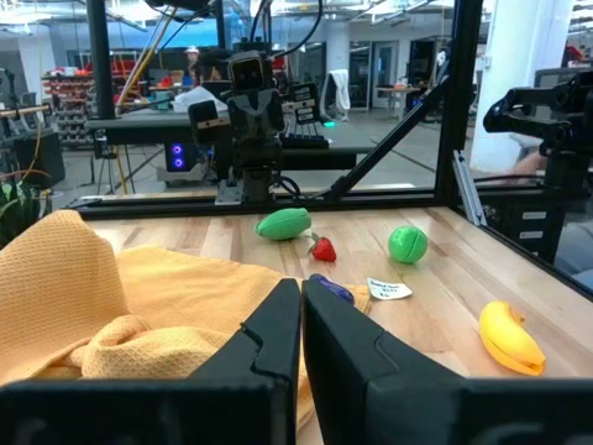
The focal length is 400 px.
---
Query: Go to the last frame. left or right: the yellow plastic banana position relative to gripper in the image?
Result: Right
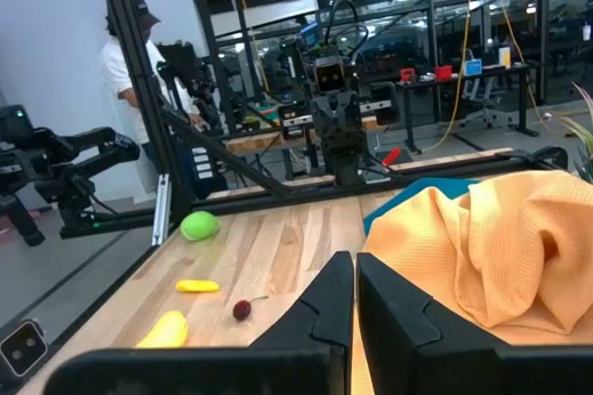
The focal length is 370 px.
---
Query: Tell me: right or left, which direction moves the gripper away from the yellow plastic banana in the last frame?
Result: Right
